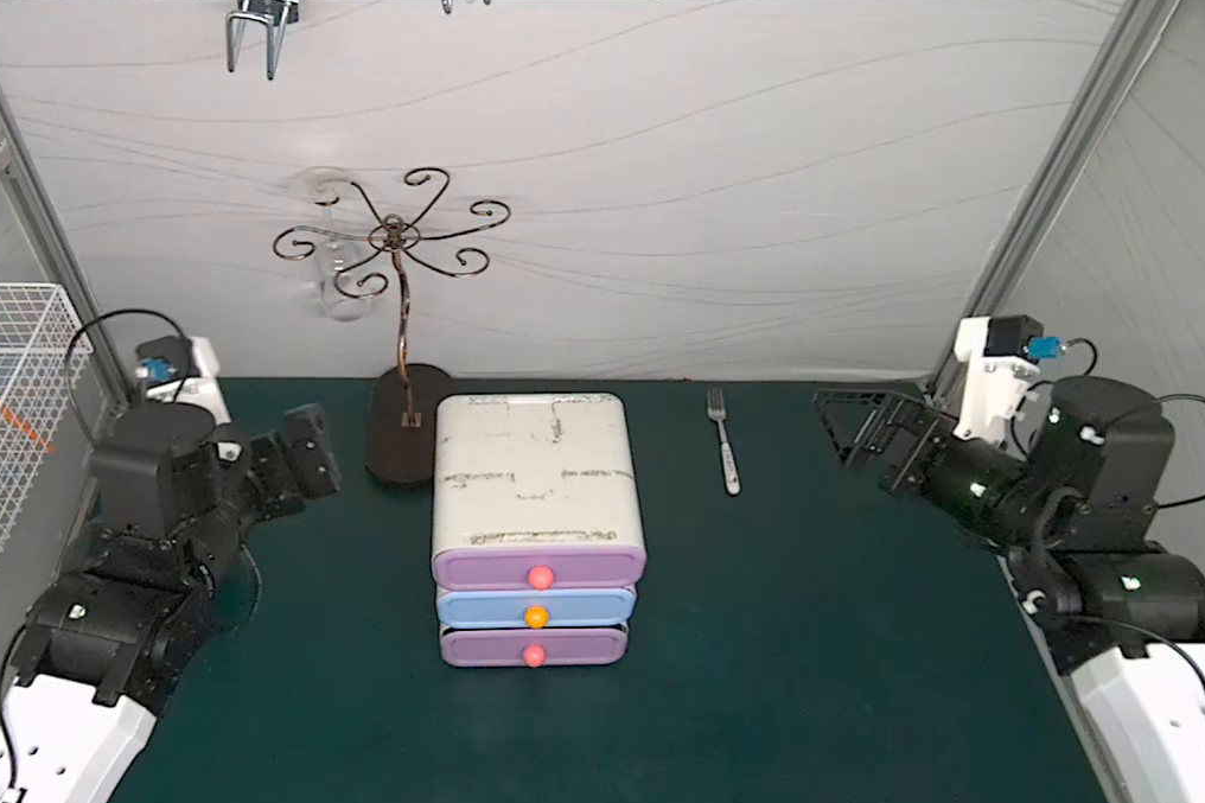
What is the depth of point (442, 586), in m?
0.845
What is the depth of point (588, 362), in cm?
123.5
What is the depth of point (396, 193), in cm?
99.5
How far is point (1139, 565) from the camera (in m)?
0.498
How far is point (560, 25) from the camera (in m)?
0.886
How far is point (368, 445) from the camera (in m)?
1.152
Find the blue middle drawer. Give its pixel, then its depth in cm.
(456, 609), 86.5 cm
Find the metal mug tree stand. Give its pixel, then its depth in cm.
(409, 410), 115.0 cm
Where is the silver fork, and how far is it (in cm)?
(716, 399), 121.4 cm
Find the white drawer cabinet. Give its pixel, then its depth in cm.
(537, 469), 84.8 cm
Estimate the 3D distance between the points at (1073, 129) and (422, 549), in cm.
84.8
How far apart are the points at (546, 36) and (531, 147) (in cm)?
13.2
